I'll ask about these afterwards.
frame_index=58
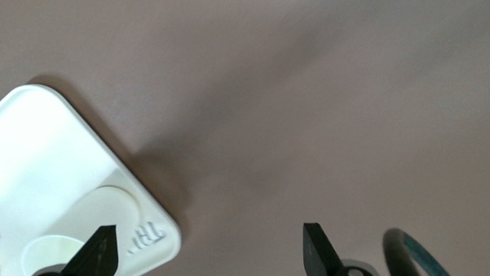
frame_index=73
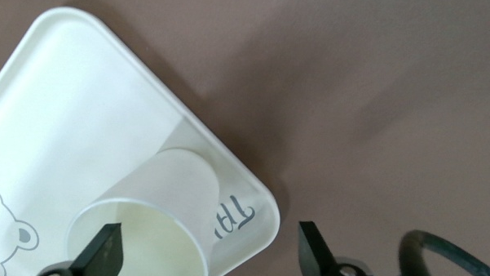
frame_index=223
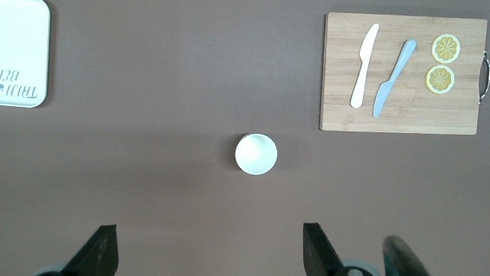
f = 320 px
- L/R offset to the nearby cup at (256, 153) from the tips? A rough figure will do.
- 62 mm right.
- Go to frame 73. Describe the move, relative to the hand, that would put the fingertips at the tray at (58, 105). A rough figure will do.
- 116 mm left; 58 mm up; 75 mm forward.
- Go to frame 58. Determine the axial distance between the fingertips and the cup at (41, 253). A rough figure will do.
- 74 mm.
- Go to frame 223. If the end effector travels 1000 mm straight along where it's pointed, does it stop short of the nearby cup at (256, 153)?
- No.
